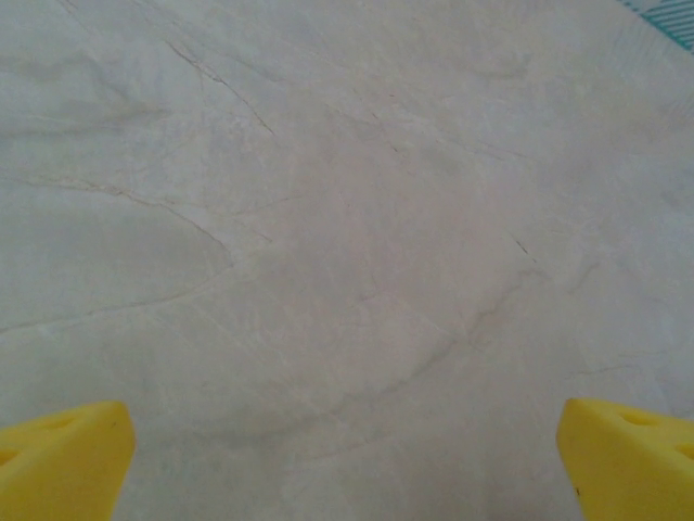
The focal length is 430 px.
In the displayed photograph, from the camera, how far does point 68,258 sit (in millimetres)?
132

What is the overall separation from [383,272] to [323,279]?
2.9 centimetres

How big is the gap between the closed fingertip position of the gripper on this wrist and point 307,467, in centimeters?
7.1

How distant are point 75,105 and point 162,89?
30mm

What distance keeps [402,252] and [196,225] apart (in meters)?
0.090

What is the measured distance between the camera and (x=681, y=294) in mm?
304

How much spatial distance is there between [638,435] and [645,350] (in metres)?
0.244

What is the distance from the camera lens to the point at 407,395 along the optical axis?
17.8 centimetres

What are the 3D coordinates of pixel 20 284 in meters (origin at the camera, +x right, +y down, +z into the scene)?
(-0.095, 0.007, 0.124)

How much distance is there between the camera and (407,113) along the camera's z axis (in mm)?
216

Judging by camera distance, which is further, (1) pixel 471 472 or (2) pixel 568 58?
(2) pixel 568 58

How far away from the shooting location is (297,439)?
152mm

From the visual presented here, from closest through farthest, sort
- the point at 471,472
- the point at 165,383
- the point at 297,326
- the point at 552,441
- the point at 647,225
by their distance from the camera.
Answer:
the point at 165,383 → the point at 297,326 → the point at 471,472 → the point at 552,441 → the point at 647,225

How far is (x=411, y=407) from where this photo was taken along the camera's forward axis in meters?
0.177

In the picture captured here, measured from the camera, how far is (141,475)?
0.418 ft

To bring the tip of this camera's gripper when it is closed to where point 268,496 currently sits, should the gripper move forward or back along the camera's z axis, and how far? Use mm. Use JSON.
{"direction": "forward", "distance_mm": 50}

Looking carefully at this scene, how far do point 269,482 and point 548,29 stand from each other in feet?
1.102

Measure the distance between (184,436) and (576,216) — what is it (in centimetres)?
25.1

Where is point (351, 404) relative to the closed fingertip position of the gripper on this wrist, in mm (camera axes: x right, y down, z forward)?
(3, 20, 72)

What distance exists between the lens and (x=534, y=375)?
21.5 centimetres

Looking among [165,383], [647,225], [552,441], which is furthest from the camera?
[647,225]

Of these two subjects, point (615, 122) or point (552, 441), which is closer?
point (552, 441)

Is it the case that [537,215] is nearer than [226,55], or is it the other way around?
[226,55]

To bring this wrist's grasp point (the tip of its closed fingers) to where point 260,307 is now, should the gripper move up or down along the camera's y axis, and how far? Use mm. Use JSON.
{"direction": "up", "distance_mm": 18}

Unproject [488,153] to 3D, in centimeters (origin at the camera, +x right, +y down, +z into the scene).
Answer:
(8.3, -6.1, 23.9)

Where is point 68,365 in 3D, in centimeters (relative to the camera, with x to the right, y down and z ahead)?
(-8.1, 3.1, 12.5)

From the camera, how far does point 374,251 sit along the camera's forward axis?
0.187m
